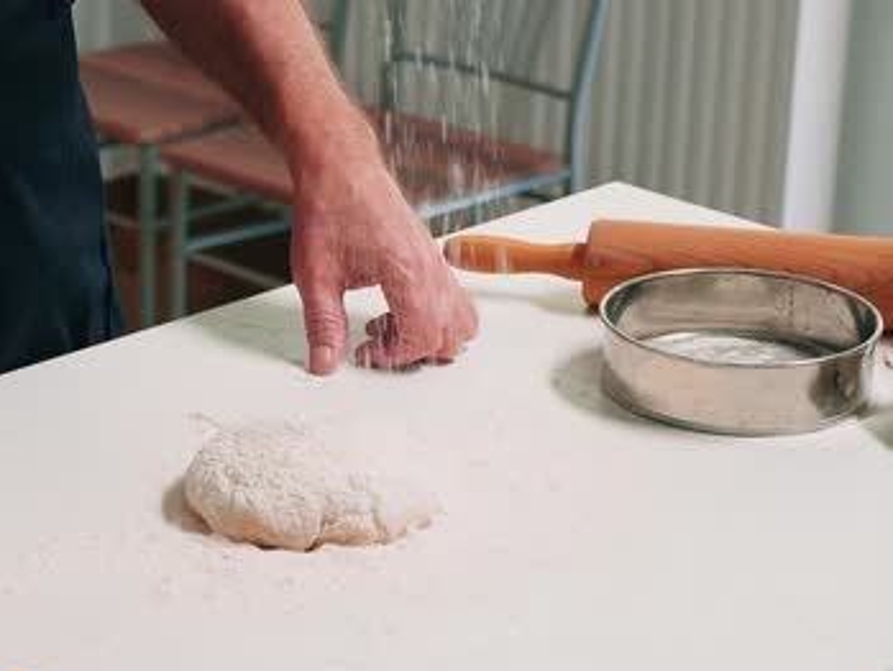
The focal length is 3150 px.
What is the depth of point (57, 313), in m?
2.33
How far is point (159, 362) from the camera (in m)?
2.14
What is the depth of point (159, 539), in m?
1.86
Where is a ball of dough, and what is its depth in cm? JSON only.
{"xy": [300, 490], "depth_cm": 184.9}
